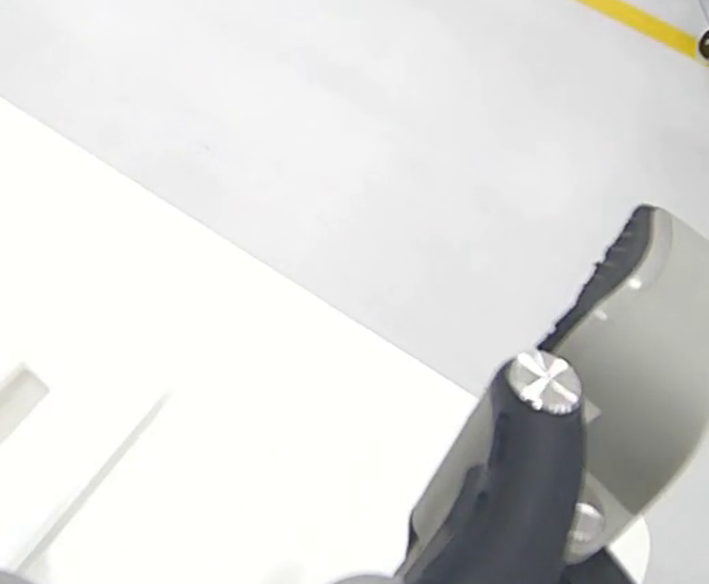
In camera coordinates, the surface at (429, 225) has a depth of 4.2 ft.
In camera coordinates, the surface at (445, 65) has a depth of 4.8 ft.
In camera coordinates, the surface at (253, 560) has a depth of 1.3 ft.
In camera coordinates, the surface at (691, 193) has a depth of 5.1 ft.
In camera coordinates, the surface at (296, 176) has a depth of 4.0 ft.
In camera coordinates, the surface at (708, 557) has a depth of 3.9 ft.
